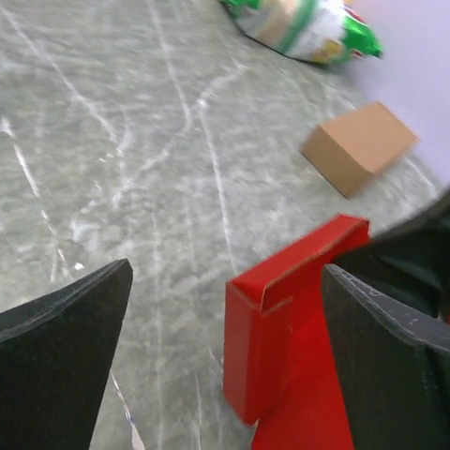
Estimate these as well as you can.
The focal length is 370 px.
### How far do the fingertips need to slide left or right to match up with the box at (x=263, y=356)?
0.019 m to the right or so.

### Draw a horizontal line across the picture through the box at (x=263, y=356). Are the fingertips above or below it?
In the picture, the fingertips are above the box at (x=263, y=356).

